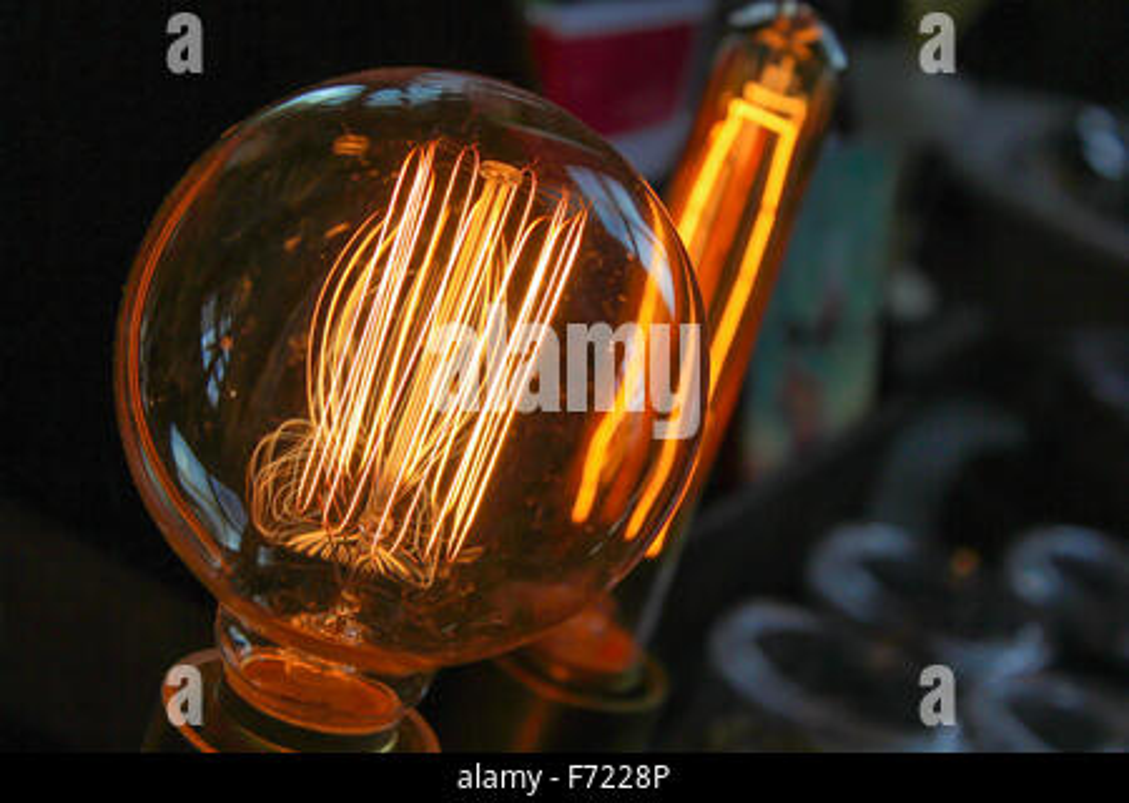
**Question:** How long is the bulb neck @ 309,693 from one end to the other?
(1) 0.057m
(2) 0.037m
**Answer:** (2) 0.037m

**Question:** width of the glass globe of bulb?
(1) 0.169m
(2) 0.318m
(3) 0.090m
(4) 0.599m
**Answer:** (3) 0.090m

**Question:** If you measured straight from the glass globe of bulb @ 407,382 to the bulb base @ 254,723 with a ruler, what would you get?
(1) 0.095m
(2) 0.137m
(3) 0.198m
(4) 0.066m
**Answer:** (4) 0.066m

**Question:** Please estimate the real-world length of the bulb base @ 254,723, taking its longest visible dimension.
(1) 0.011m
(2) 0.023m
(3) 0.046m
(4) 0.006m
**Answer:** (3) 0.046m

